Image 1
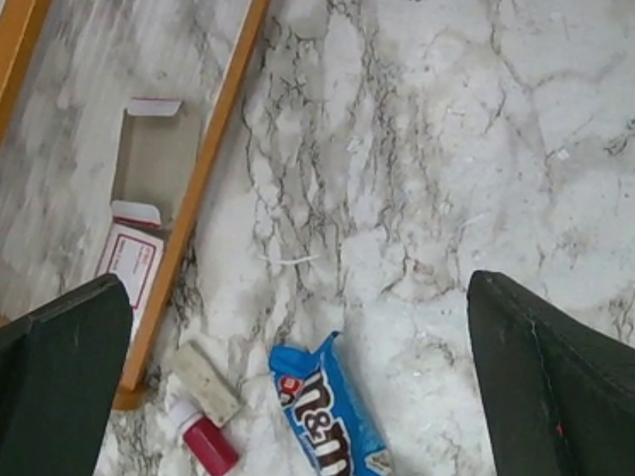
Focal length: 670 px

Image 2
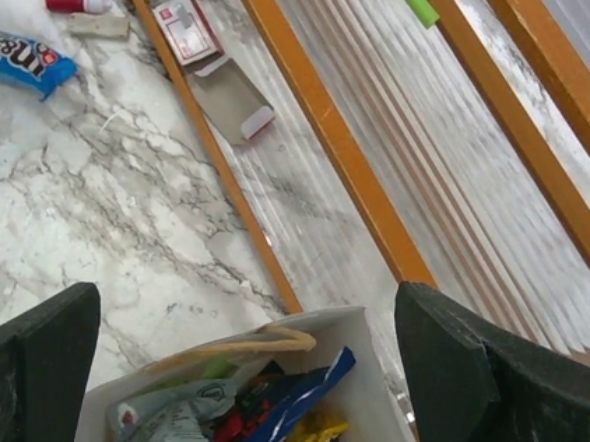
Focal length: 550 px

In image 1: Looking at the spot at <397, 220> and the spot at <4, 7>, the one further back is the spot at <397, 220>.
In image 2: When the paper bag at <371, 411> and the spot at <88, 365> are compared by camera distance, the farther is the paper bag at <371, 411>.
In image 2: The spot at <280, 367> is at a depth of 0.444 metres.
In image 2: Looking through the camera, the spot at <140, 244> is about 0.464 metres away.
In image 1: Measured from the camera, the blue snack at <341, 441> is 0.366 metres away.
